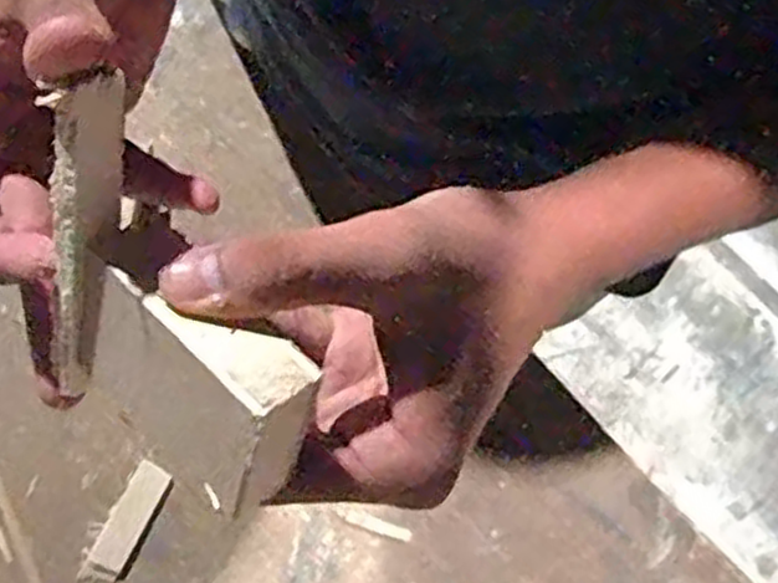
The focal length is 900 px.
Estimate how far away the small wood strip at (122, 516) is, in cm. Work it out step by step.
Edge pixels: (161, 467), (95, 581)
Physical size ≈ 9.0 cm
Apparent size = √((161 − 95)² + (581 − 467)²) = 132 px
Depth = focal length × physical size ÷ apparent size = 900 × 9.0 ÷ 132 = 61.4 cm
